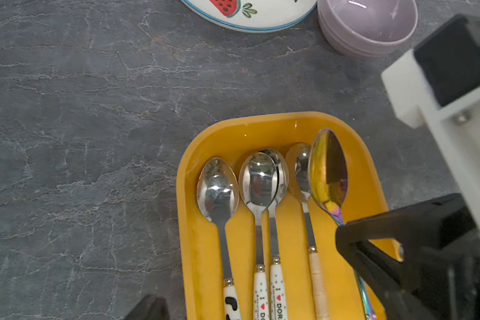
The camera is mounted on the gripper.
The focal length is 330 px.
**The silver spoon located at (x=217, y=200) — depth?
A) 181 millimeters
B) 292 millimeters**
B)

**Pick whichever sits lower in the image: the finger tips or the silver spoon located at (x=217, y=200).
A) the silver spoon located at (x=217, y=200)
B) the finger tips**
B)

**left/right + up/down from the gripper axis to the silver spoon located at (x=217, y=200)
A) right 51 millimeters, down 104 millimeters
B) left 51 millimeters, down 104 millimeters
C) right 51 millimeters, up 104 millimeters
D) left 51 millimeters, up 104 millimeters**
B)

